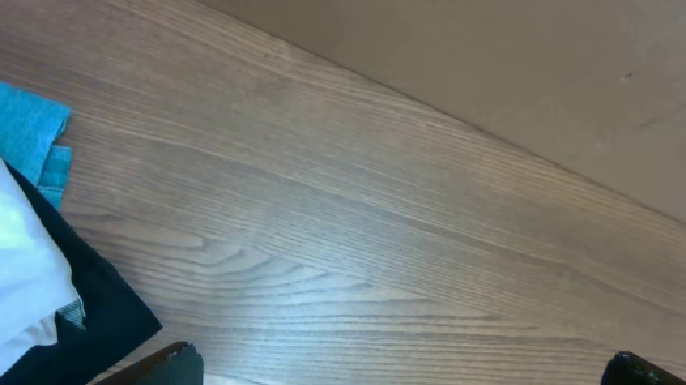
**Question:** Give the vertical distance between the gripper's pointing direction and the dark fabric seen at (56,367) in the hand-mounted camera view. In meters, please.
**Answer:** down: 0.178m

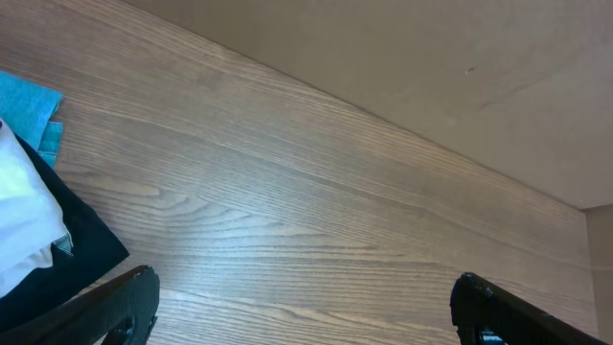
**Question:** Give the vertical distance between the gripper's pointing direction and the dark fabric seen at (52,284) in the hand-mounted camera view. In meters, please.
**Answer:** down: 0.179m

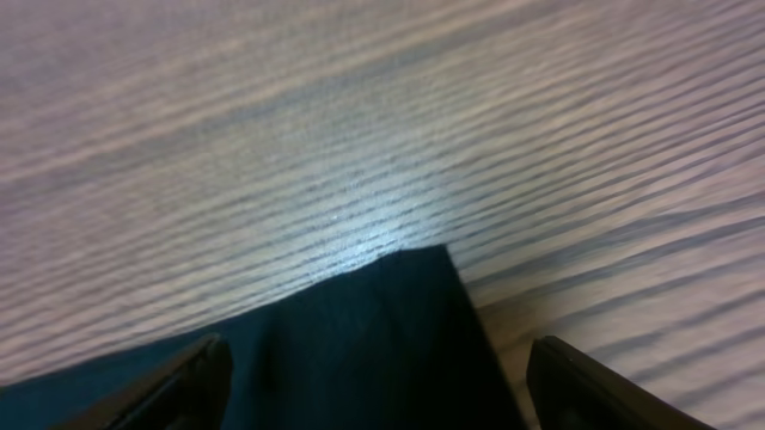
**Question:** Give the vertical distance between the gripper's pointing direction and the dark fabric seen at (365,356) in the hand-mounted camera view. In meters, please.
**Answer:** down: 0.020m

